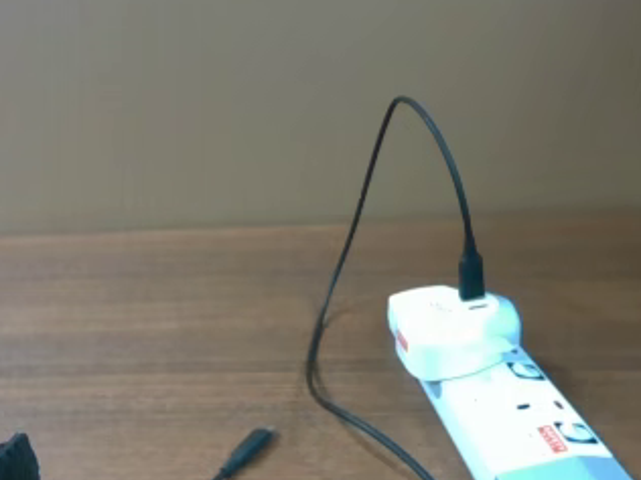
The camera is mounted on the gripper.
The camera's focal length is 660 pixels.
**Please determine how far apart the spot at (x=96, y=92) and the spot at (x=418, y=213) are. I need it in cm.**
approximately 31.5cm

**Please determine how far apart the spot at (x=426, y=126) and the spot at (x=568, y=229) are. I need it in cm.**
approximately 15.9cm

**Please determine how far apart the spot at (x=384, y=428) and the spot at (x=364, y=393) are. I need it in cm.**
approximately 3.3cm

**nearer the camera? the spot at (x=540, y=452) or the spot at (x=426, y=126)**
the spot at (x=540, y=452)

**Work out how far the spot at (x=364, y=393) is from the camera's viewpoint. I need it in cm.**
approximately 40.0cm

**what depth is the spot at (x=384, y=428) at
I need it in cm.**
approximately 37.1cm

